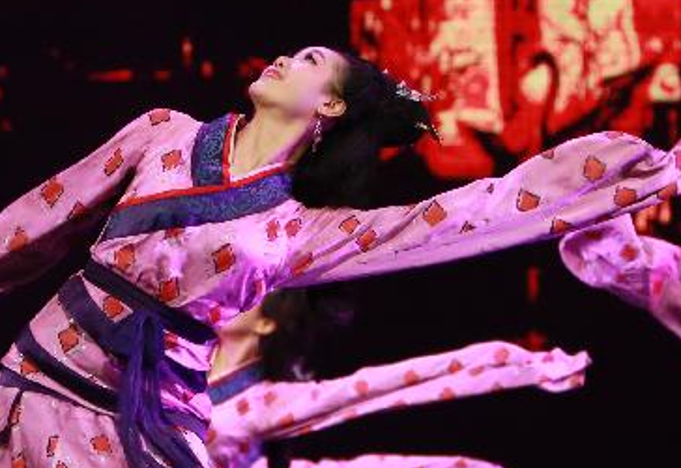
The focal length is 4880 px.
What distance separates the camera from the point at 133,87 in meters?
11.9

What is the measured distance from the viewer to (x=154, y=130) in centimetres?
668

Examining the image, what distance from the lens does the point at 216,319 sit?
6583 millimetres

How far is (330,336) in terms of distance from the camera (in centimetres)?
1122

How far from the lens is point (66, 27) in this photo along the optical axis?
11.9m

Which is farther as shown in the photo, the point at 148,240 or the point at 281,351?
the point at 281,351

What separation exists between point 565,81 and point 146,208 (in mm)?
5520

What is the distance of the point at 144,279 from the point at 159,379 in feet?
0.45

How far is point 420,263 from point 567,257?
1.71 m

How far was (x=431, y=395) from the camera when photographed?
9648 mm

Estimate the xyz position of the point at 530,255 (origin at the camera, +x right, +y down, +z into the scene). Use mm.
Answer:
(467, 53, 11986)

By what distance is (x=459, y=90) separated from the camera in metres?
11.9

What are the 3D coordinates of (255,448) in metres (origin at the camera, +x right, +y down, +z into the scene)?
(-0.18, 0.44, 10.06)

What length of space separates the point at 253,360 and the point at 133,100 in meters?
1.84

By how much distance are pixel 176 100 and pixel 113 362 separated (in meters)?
5.41

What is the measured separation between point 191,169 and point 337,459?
5.23 m

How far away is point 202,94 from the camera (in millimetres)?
11832

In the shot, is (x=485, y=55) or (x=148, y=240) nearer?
(x=148, y=240)

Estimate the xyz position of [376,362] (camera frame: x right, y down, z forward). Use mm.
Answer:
(88, 311, 11826)

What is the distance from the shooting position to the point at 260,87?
22.2 ft

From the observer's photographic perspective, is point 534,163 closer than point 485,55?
Yes
